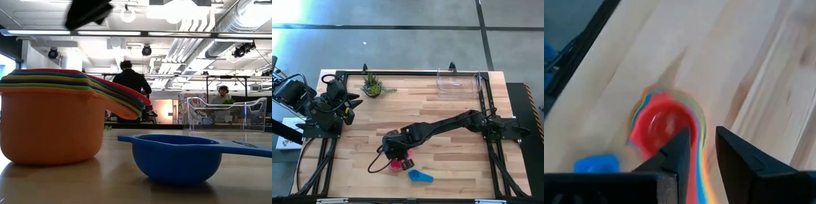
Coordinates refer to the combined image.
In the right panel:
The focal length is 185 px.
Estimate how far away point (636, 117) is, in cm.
24.4
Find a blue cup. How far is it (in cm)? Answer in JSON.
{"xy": [595, 164], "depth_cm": 22.5}
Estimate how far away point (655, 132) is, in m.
0.24
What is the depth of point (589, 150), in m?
0.24
